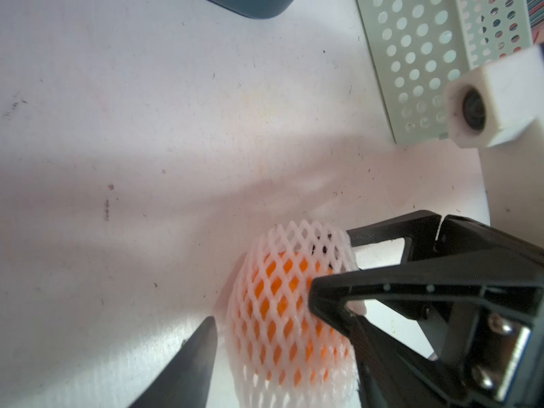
The range from the camera to the surface at column 201, row 182 is 14.3 cm.
The surface at column 145, row 355 has a depth from the camera of 12.8 cm.
Of the two, the surface at column 484, row 358 and the surface at column 190, row 49, the one nearest the camera is the surface at column 484, row 358.
